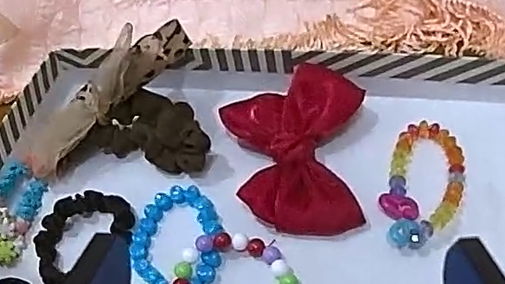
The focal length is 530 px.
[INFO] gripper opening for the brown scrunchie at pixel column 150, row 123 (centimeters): 3.7
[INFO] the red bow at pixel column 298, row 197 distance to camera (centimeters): 27.8
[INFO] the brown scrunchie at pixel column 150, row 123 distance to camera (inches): 12.2
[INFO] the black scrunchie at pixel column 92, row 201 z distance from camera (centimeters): 29.5
